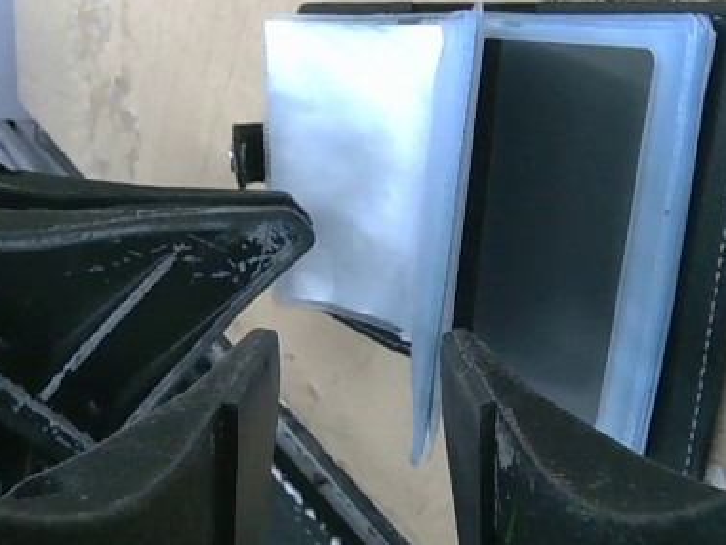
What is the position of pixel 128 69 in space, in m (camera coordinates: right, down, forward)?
(-0.124, -0.107, 0.393)

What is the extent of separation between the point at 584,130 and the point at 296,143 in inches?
3.67

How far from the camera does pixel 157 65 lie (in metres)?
0.363

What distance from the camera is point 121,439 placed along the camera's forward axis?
0.091 metres

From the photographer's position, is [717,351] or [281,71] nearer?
[717,351]

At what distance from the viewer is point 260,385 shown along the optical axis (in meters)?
0.117

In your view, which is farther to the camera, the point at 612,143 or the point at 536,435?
the point at 612,143

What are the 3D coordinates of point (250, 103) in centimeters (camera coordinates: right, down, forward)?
(-4.4, -6.7, 29.5)

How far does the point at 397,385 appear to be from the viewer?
0.248 metres

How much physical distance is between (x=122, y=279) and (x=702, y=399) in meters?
0.136

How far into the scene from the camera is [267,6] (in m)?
0.275

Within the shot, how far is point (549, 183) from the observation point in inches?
6.83

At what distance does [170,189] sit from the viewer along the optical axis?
7.94 inches

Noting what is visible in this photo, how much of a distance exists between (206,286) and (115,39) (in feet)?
0.860

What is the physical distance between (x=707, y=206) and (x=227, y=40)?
0.709 feet

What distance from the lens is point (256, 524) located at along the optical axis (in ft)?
0.377

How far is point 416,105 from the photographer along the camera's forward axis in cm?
19.9

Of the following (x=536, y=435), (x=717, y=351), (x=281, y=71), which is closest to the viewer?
(x=536, y=435)

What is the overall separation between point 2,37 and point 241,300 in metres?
0.503

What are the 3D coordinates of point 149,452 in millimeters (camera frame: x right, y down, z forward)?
(-24, 20, 85)

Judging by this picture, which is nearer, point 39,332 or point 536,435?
point 536,435

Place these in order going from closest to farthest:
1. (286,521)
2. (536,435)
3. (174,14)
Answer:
(536,435)
(286,521)
(174,14)

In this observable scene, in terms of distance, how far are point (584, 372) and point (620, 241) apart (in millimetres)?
33
